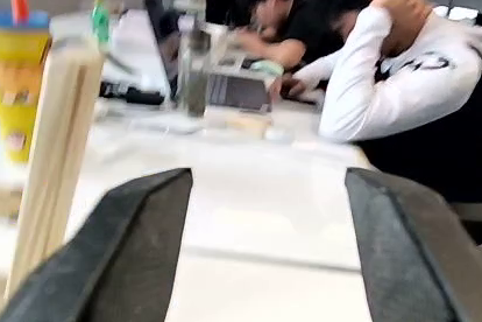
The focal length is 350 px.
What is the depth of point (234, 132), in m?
0.723
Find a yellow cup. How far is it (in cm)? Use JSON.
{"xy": [11, 49], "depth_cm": 41.5}
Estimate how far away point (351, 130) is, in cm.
70.8
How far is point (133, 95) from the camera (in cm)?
77.5
